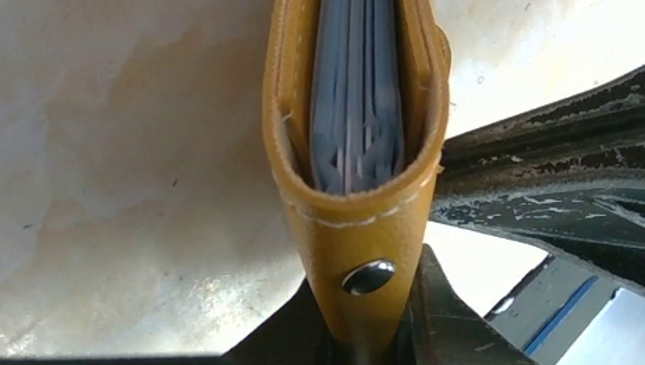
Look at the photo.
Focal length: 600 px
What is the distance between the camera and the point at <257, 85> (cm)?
~12.9cm
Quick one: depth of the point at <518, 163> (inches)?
~4.6in
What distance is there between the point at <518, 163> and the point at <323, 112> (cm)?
~5.5cm
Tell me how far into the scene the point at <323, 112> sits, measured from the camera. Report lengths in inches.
~3.0in
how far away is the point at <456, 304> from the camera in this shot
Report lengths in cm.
~10.7cm
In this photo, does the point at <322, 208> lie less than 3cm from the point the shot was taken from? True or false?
False
